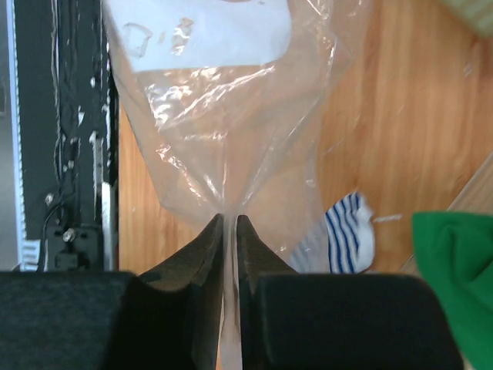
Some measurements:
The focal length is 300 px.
Quick one: lateral offset from the jaws to the printed white label seen at (x=180, y=26)?
[A] right 0.06 m [B] left 0.06 m
B
What is the distance between the camera and the printed white label seen at (x=180, y=26)?
[A] 0.31 m [B] 0.18 m [C] 0.06 m [D] 0.10 m
A
